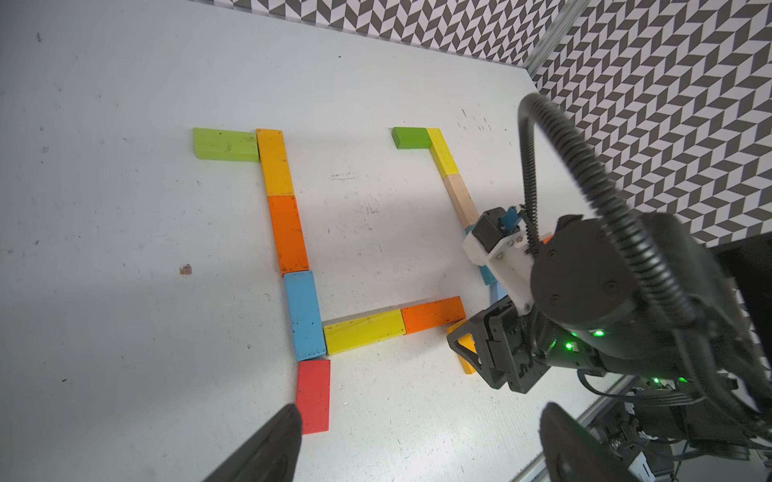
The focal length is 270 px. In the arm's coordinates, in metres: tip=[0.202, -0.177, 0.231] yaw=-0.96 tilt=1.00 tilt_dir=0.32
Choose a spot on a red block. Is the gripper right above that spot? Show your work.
Red block: pixel (314, 395)
Spot straight below the gripper: (322, 405)
Offset right in the image: about -0.008 m
Offset up in the image: about 0.008 m
Image right, in the arm's axes = (cos(yaw), sin(yaw)) = (cos(-0.96), sin(-0.96)) = (0.574, -0.819)
Image up, in the arm's axes = (-sin(yaw), cos(yaw)) = (0.819, 0.574)
Move = offset right * image right + offset up * image up = -0.008 * (0.574, -0.819) + 0.008 * (0.819, 0.574) = (0.002, 0.011) m
Goal = tip + move = (0.202, -0.177) + (0.002, 0.011) = (0.204, -0.166) m
Distance to move = sqrt(0.002^2 + 0.011^2) = 0.011 m
Lined up (within 0.02 m)? 0.011 < 0.02, so yes
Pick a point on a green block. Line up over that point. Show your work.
Green block: pixel (226, 144)
Spot straight below the gripper: (322, 405)
Offset right in the image: about -0.142 m
Offset up in the image: about 0.253 m
Image right, in the arm's axes = (cos(yaw), sin(yaw)) = (cos(-0.96), sin(-0.96)) = (0.574, -0.819)
Image up, in the arm's axes = (-sin(yaw), cos(yaw)) = (0.819, 0.574)
Move = offset right * image right + offset up * image up = -0.142 * (0.574, -0.819) + 0.253 * (0.819, 0.574) = (0.126, 0.262) m
Goal = tip + move = (0.202, -0.177) + (0.126, 0.262) = (0.328, 0.085) m
Distance to move = sqrt(0.126^2 + 0.262^2) = 0.291 m
Already lined up (within 0.02 m)? 0.291 >= 0.02, so no
